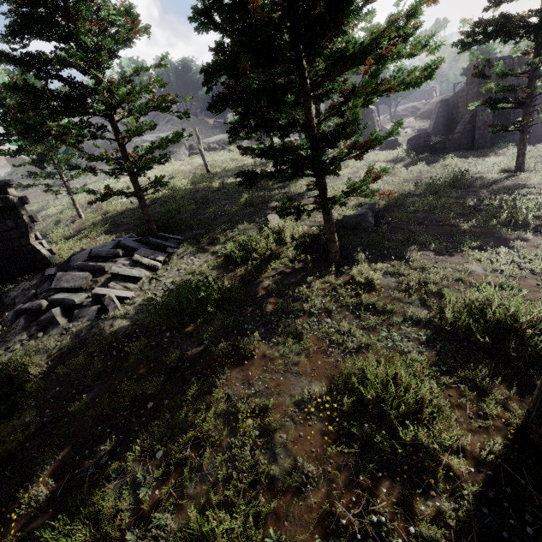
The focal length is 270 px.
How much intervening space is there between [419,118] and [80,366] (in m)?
50.5

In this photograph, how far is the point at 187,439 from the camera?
4.68 m

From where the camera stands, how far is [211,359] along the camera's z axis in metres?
6.08

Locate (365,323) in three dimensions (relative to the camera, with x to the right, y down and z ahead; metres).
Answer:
(2.13, 1.18, 6.22)

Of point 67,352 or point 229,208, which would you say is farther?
point 229,208

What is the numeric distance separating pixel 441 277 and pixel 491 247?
9.76 ft

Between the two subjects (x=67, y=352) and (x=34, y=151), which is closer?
(x=67, y=352)

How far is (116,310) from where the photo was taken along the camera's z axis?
869 centimetres

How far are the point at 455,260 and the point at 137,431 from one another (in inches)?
351

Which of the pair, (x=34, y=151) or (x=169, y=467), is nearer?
(x=169, y=467)

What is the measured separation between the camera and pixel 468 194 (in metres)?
12.7

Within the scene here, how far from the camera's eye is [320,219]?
12.4 meters

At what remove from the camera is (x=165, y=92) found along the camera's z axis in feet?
241

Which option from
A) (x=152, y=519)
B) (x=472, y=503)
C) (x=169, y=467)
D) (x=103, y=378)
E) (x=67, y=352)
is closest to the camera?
(x=472, y=503)

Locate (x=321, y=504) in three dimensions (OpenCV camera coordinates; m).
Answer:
(0.65, 3.02, 3.55)

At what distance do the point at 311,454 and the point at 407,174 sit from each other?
707 inches

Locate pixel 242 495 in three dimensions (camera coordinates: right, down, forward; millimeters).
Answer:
(-401, 3167, 3869)

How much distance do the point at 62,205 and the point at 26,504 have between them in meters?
27.6

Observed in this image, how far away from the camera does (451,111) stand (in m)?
29.7

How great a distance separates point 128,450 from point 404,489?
4455 mm

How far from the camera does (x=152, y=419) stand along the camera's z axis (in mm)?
5250

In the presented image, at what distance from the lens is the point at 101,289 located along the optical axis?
9.19 m

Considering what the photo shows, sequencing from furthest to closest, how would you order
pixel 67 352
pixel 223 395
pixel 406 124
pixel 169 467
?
pixel 406 124
pixel 67 352
pixel 223 395
pixel 169 467
